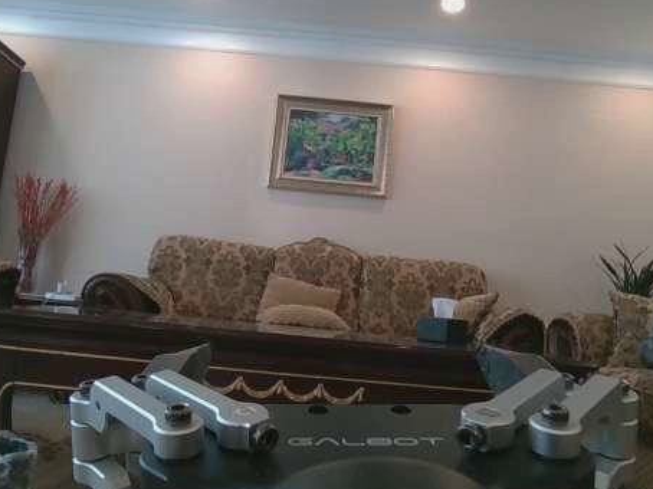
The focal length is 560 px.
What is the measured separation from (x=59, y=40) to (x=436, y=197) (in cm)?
285.4

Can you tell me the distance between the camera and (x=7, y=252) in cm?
361.6

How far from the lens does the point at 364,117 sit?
3.83m

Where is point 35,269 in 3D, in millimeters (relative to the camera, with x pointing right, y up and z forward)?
(-1892, -163, 3618)

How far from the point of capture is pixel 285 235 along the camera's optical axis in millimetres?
3747

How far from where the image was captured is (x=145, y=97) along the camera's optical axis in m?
3.84

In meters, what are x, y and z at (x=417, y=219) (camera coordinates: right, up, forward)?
(0.608, 0.171, 3.776)

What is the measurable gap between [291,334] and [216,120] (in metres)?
2.62

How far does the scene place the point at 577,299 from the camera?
146.77 inches

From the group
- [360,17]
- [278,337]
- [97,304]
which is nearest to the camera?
[278,337]

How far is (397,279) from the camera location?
3.39m

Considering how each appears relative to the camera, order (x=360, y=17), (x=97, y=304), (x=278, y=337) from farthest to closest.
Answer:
1. (x=360, y=17)
2. (x=97, y=304)
3. (x=278, y=337)

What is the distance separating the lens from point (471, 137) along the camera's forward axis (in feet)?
12.64

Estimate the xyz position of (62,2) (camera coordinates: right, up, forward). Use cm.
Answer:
(-184.0, 169.2, 381.7)

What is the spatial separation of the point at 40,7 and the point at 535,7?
10.971ft

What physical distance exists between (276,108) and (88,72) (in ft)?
4.43

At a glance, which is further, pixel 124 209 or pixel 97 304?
pixel 124 209

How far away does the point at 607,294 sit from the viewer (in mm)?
3675

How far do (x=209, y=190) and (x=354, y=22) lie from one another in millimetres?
1511

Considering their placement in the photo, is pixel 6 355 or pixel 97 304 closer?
pixel 6 355

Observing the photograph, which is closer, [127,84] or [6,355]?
[6,355]

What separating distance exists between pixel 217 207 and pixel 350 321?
3.921 ft

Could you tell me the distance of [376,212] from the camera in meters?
3.78
